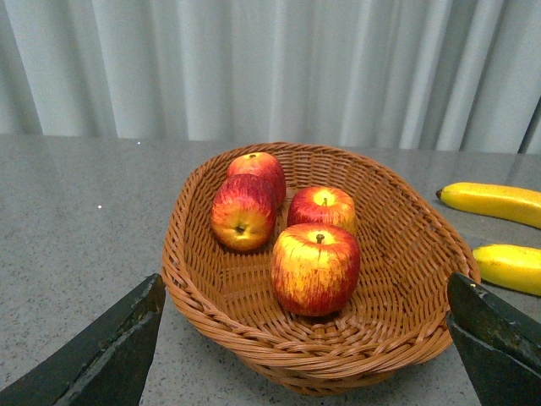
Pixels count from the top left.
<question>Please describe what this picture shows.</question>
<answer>The picture shows a brown woven basket containing red and yellow apples on a speckled grey surface, with two yellow bananas partly visible to the right, a pale curtain behind, and dark gripper fingers at the lower edges.</answer>
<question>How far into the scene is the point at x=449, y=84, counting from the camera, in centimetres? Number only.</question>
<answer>62.8</answer>
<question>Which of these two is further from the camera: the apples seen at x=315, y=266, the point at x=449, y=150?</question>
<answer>point at x=449, y=150</answer>
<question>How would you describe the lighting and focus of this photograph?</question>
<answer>The scene is evenly lit, and the main objects appear in clear focus.</answer>
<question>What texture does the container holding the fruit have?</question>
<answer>The container has a woven, wicker-like texture.</answer>
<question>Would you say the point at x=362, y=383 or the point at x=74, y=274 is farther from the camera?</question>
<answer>point at x=74, y=274</answer>
